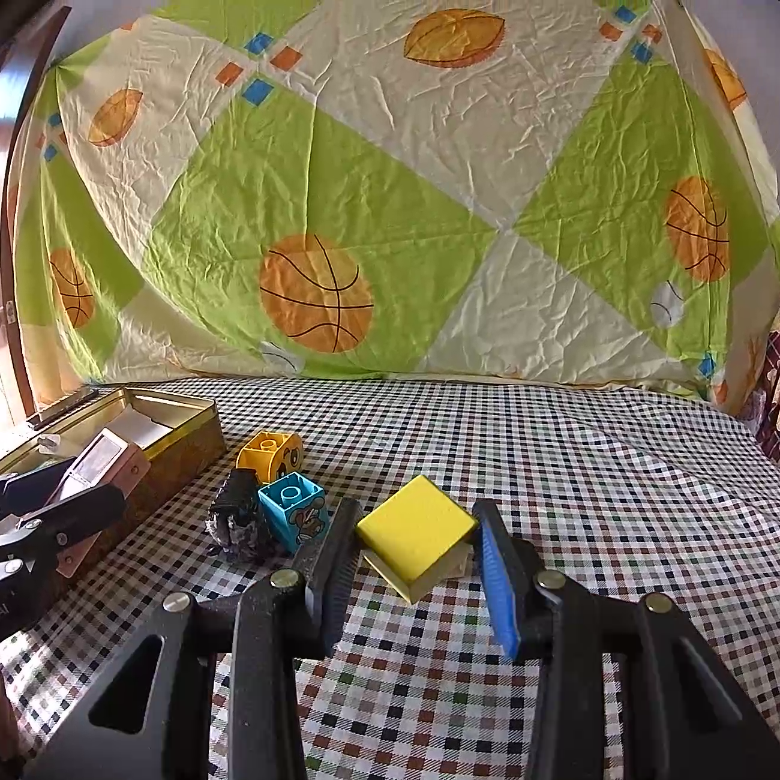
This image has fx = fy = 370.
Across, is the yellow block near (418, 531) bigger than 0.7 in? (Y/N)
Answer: Y
